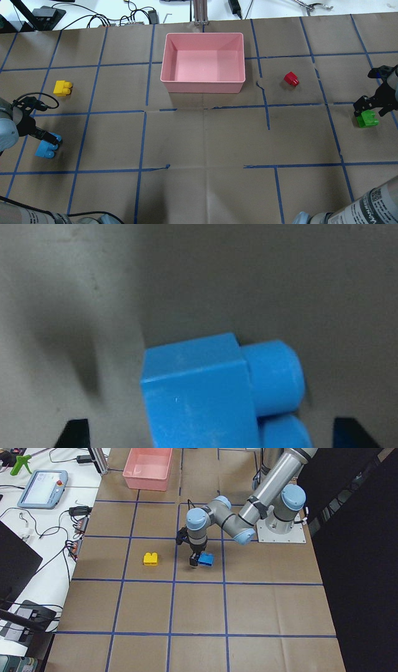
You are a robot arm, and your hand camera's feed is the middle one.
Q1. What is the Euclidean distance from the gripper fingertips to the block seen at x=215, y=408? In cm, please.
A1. Looks like 2.5 cm.

